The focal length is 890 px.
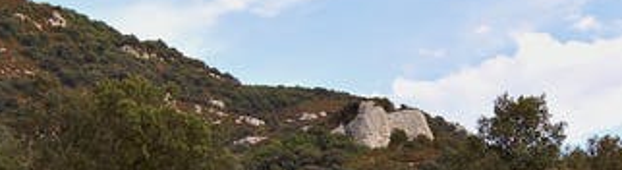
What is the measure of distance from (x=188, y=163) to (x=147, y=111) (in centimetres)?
208

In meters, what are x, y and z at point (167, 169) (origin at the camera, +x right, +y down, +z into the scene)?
(-4.04, 2.39, 25.87)

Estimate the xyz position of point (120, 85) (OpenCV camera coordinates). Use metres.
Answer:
(-5.31, 0.03, 25.86)

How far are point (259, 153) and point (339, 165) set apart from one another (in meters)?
7.25

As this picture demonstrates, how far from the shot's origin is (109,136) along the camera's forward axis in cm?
2475

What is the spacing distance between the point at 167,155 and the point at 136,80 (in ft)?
8.63

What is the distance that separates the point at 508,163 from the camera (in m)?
35.0

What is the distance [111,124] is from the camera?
25074 mm

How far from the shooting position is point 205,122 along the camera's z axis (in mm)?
27360

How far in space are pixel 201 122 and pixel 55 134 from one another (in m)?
4.10

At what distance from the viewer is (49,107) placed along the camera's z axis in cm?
2608

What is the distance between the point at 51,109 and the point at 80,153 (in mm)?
2263

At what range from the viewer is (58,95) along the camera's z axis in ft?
86.2

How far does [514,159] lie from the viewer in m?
35.0

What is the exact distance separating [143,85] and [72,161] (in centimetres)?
354

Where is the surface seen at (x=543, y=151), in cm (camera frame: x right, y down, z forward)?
(935, 267, 3505)

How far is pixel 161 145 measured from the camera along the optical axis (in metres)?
25.5

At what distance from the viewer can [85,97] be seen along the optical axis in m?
25.9
